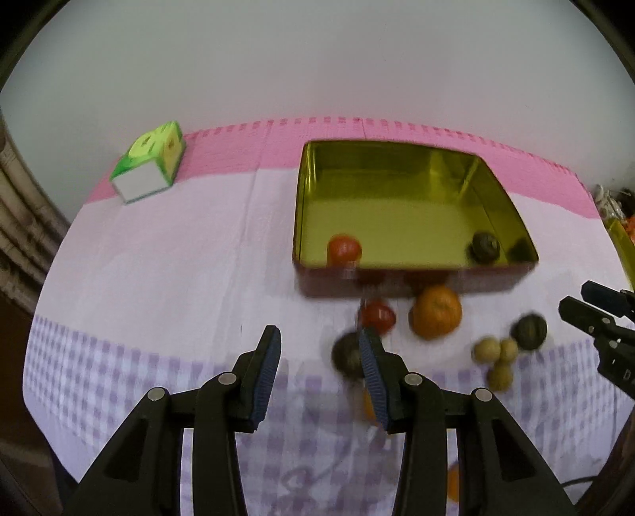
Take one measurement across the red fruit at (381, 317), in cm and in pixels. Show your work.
Real span ≈ 3.0 cm
Edge pixels: (359, 307), (395, 324)
Span in pixels = √((395 − 359)² + (324 − 307)²) = 40 px
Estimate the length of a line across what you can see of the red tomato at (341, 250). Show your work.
Real span ≈ 3.0 cm
Edge pixels: (326, 249), (361, 253)
Span in pixels = √((361 − 326)² + (253 − 249)²) = 35 px
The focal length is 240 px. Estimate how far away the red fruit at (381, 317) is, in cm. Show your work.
Distance from the camera = focal length × real span / span in pixels = 240 × 3.0 / 40 = 18.0 cm
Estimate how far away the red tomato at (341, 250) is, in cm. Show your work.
Distance from the camera = focal length × real span / span in pixels = 240 × 3.0 / 35 = 20.6 cm
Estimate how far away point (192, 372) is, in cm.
17.3
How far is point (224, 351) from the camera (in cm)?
18.4
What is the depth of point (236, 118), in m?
0.375
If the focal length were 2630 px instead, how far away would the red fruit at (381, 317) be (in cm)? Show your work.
Distance from the camera = focal length × real span / span in pixels = 2630 × 3.0 / 40 = 197.2 cm
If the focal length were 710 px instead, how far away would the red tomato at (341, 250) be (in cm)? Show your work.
Distance from the camera = focal length × real span / span in pixels = 710 × 3.0 / 35 = 60.9 cm
